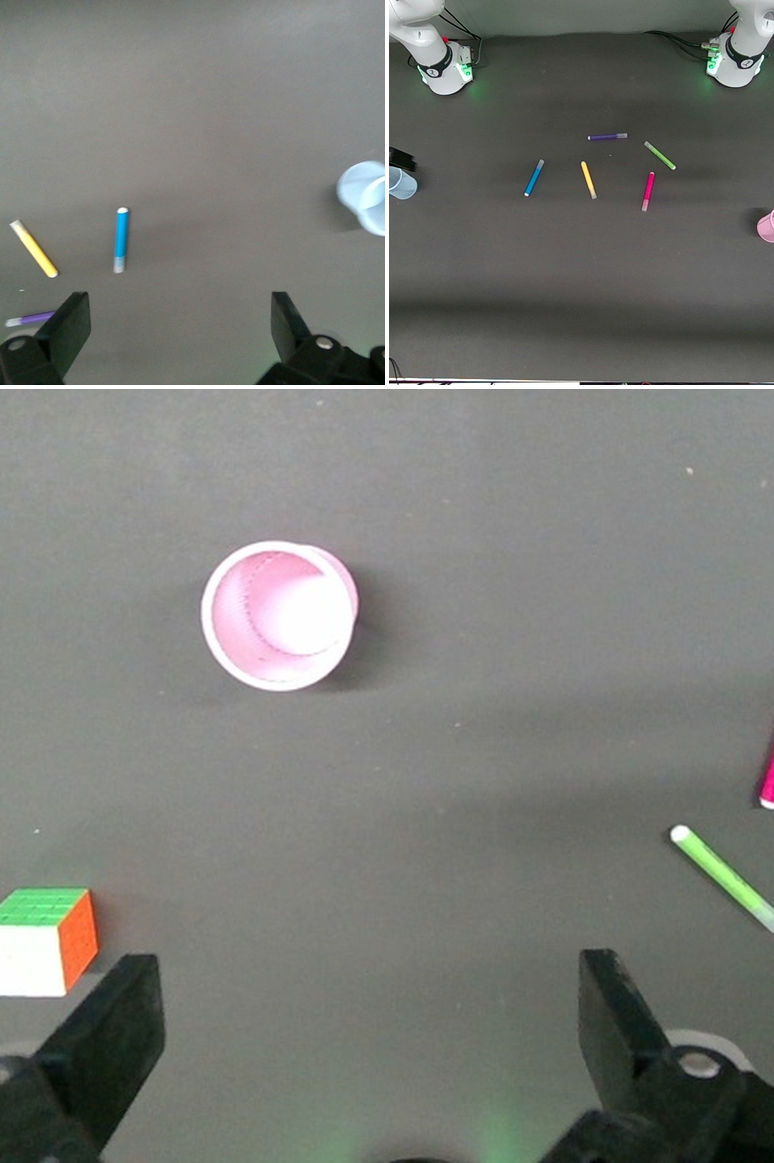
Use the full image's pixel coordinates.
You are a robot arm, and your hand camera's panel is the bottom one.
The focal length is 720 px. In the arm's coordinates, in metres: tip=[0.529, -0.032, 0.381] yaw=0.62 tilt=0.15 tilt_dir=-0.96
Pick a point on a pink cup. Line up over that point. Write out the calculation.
Pink cup: at (279, 616)
Spot straight below the gripper: (404, 691)
Gap right in the image ≈ -0.091 m
Gap up in the image ≈ 0.059 m
Image right, in the arm's axes = (cos(yaw), sin(yaw)) = (cos(0.62), sin(0.62)) = (0.814, 0.581)
Image up, in the arm's axes = (-sin(yaw), cos(yaw)) = (-0.581, 0.814)
Move = gap right × image right + gap up × image up = -0.091 × (0.814, 0.581) + 0.059 × (-0.581, 0.814) = (-0.108, -0.005) m
Target = tip + move = (0.529, -0.032) + (-0.108, -0.005) = (0.421, -0.037) m
Length of the move = √((-0.108)² + (-0.005)²) = 0.108 m
Lined up before moving (within 0.02 m)? 0.108 ≥ 0.02, so no
